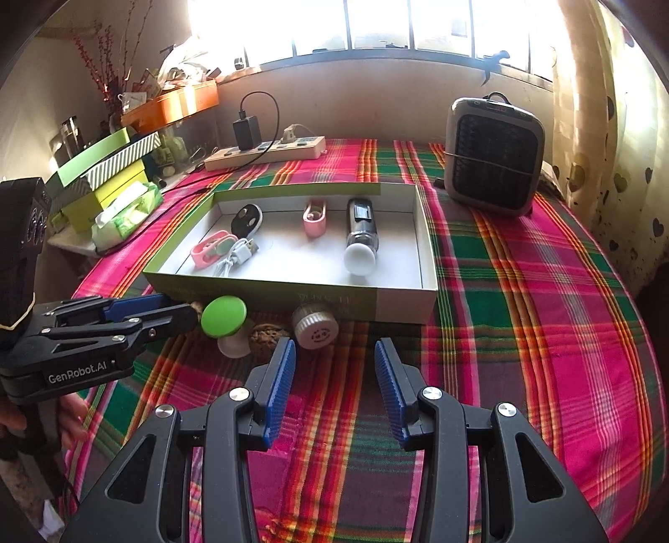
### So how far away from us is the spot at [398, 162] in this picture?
around 0.390 m

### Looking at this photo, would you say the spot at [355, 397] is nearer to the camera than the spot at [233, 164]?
yep

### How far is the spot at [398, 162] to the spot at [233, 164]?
around 0.319 m

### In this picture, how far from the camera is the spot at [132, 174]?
around 0.393 m

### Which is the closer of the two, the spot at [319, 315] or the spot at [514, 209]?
the spot at [319, 315]

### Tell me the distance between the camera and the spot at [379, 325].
around 0.174 m

